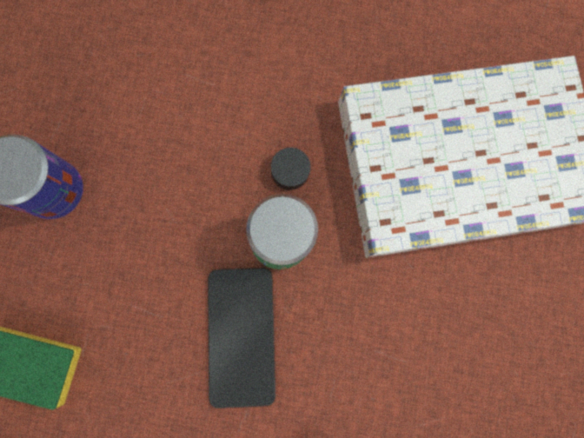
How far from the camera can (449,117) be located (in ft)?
2.018

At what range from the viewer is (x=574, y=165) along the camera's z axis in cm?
61.3

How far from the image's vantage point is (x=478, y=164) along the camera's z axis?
0.608 meters

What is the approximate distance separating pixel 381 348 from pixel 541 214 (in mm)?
247

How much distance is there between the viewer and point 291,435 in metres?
0.607

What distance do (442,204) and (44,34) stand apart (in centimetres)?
54.2

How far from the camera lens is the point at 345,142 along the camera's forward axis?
0.659m

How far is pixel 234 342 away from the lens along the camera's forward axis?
2.008 feet

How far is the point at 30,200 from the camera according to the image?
0.534m

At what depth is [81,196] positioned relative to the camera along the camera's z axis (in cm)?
63.1

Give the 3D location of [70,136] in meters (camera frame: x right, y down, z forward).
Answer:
(-0.275, -0.102, 0.647)

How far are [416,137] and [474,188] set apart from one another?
0.089 m

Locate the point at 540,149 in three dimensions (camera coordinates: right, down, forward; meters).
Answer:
(0.296, -0.084, 0.614)

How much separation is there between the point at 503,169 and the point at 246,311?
348 millimetres

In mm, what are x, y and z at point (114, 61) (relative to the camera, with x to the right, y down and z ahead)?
(-227, -202, 664)

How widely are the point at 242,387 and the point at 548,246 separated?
41.9 centimetres

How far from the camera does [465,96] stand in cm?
62.0

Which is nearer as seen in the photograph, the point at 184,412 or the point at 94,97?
the point at 184,412

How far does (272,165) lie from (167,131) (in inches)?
5.65

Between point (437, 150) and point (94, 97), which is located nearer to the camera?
point (437, 150)
